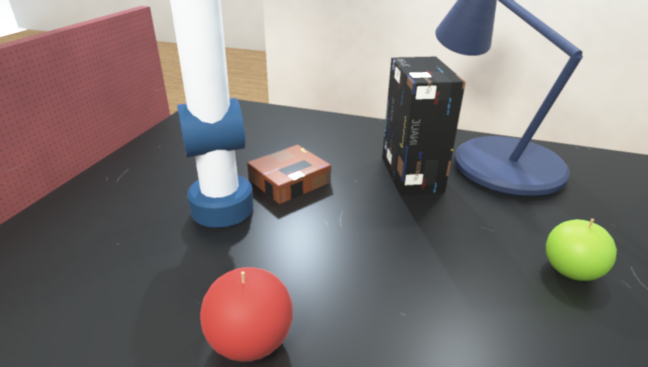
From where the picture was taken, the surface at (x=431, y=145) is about 54.5 cm away.
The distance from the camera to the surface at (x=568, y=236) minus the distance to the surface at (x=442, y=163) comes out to -13.0 cm.
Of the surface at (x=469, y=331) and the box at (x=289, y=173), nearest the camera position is the surface at (x=469, y=331).
